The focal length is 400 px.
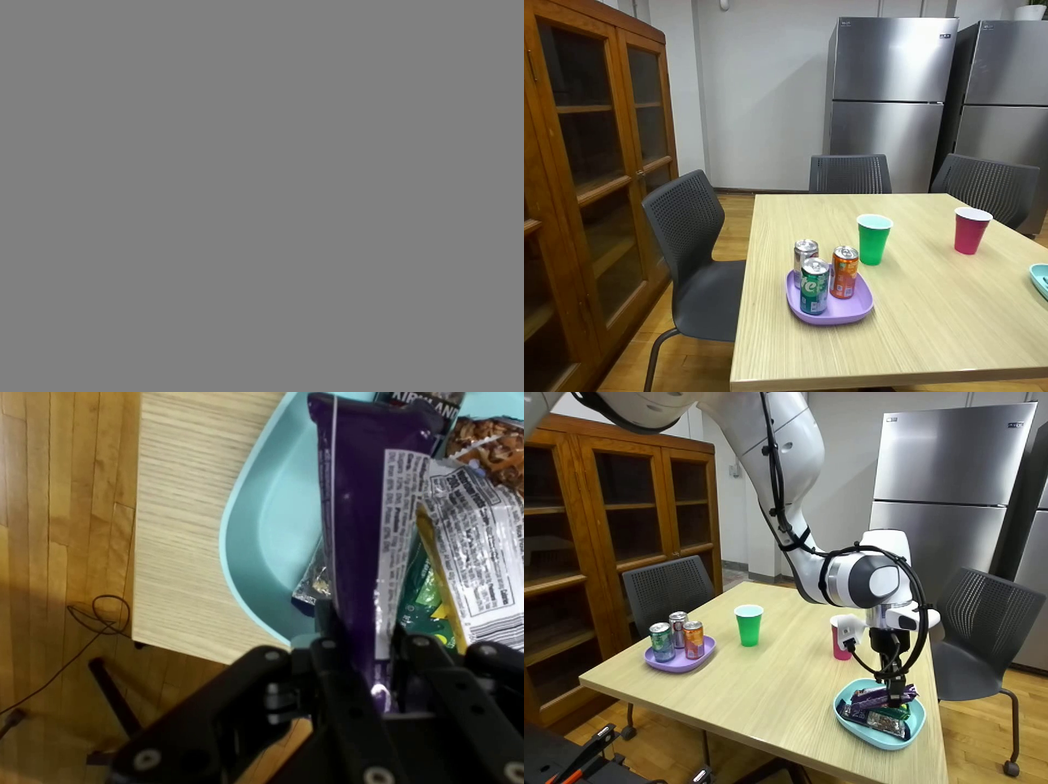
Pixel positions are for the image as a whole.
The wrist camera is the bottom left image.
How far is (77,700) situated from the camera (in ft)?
4.806

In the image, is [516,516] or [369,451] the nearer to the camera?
[369,451]

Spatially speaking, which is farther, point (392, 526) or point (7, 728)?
point (7, 728)

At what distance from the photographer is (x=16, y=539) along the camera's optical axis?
3.813 feet

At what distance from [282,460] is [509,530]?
0.110 m

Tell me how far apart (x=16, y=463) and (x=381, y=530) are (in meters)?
1.176

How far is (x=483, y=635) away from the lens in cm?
18.3

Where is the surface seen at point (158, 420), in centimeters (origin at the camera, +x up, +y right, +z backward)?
(8.8, -5.4, -21.2)

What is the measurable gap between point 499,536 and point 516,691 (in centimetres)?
7.9

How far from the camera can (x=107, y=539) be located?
1097mm

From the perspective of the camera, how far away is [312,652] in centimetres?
12.4

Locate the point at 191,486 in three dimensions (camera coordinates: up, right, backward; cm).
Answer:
(5.7, -3.9, -22.7)

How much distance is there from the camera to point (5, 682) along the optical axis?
4.871ft

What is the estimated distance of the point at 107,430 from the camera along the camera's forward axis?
0.958 m

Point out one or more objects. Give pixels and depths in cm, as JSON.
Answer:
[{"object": "blue tray", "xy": [281, 496], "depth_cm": 21.7}, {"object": "purple bar", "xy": [357, 500], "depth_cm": 12.0}]

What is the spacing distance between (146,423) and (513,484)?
178mm

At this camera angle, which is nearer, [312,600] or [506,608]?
[506,608]

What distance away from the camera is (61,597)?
4.046 ft
